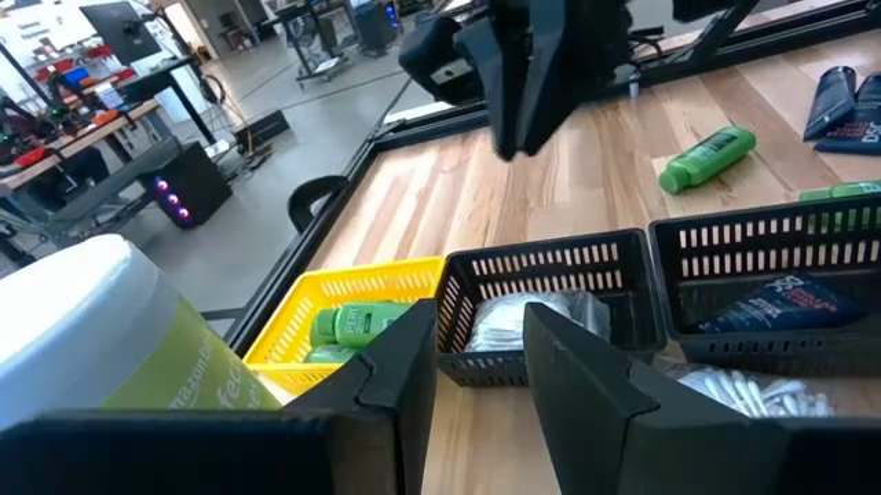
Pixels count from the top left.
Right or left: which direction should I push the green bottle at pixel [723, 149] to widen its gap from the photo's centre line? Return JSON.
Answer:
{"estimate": "right"}
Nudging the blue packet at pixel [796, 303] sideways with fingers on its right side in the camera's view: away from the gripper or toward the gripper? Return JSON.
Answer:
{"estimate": "toward the gripper"}
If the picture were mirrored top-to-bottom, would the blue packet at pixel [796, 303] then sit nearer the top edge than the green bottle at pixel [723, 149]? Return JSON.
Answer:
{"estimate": "yes"}
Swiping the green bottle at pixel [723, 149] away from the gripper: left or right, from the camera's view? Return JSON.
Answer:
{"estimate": "right"}
